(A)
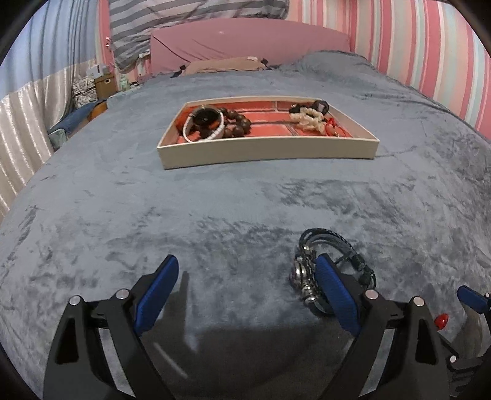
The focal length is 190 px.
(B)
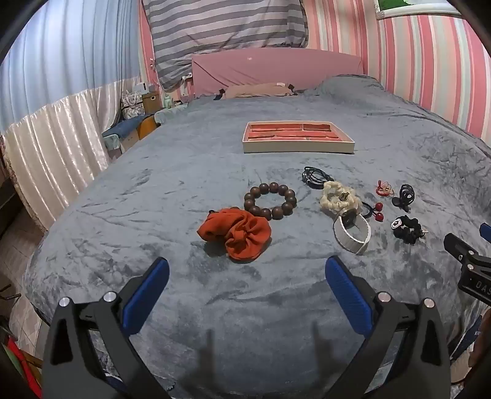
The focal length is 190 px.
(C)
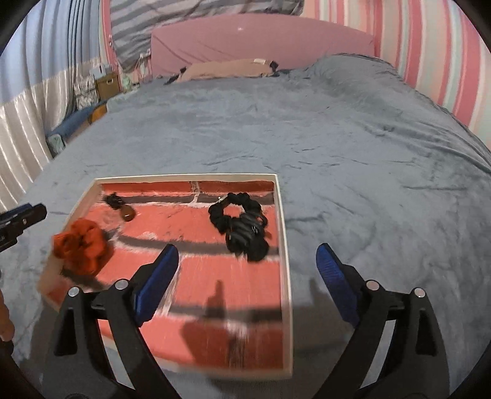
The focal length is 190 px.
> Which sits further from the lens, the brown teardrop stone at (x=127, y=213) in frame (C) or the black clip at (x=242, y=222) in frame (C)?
the brown teardrop stone
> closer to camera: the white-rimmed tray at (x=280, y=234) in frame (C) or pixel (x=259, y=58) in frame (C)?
the white-rimmed tray at (x=280, y=234) in frame (C)
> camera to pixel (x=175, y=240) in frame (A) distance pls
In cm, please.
15.3 cm
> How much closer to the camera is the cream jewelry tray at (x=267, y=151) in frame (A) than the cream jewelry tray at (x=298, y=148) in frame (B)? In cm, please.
27.0 cm
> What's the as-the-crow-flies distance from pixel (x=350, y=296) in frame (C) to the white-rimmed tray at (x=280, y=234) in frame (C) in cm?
14.0 cm
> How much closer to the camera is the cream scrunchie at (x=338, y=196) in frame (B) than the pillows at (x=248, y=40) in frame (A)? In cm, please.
93.2 cm
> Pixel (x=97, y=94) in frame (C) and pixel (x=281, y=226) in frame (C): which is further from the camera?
pixel (x=97, y=94) in frame (C)
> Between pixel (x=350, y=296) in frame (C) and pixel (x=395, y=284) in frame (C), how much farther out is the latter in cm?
9.3 cm
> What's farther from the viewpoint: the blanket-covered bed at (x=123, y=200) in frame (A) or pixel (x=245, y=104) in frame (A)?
pixel (x=245, y=104) in frame (A)
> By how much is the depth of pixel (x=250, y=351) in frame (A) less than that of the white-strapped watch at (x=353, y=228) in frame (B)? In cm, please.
18.0 cm
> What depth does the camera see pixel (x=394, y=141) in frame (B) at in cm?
54.4 cm
